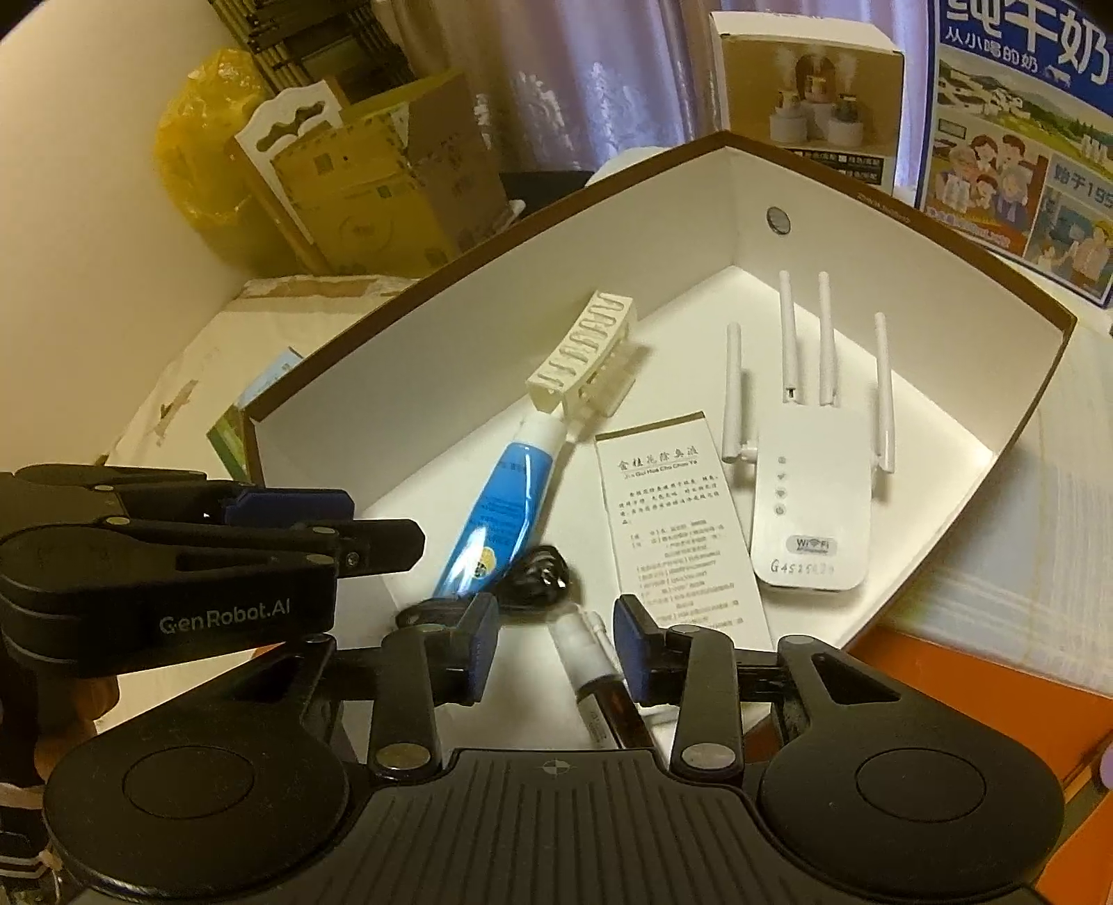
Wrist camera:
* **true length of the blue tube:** 4.4 inches
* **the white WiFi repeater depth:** 8.3 inches
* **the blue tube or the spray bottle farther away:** The blue tube
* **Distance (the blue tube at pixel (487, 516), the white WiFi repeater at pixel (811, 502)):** 6.5 inches
